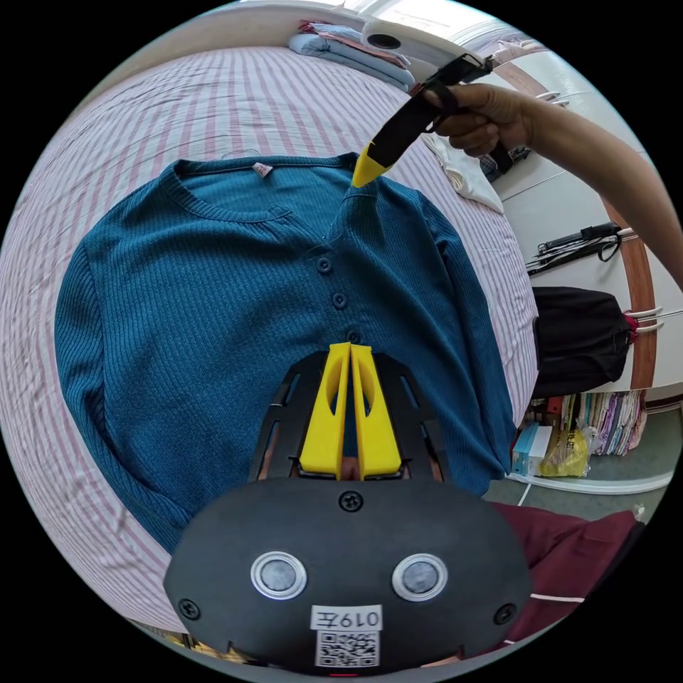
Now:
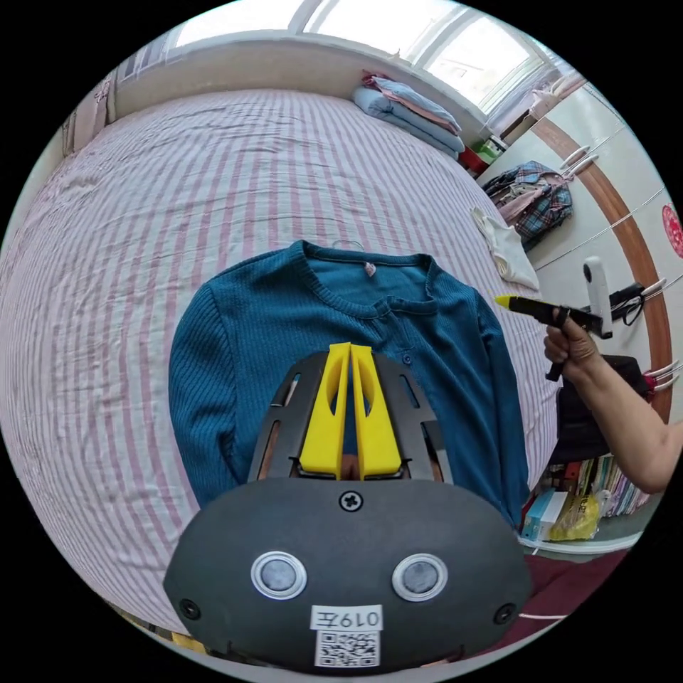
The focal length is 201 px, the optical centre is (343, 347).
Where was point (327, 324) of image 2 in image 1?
[203, 237]
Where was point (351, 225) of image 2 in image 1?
[250, 136]
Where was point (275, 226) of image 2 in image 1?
[161, 159]
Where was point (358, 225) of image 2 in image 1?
[260, 135]
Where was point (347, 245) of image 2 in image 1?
[240, 154]
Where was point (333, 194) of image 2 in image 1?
[233, 115]
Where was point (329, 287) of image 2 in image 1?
[207, 199]
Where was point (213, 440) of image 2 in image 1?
[80, 401]
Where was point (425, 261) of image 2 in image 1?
[349, 162]
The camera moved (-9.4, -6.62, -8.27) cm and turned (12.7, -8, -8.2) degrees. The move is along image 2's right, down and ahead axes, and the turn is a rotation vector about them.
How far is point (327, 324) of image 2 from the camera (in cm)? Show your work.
Match in image 1: (203, 237)
Lens distortion: too large to triangulate
Depth: about 29.9 cm
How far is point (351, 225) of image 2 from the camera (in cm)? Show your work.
Match in image 1: (250, 136)
Lens distortion: too large to triangulate
Depth: about 38.1 cm
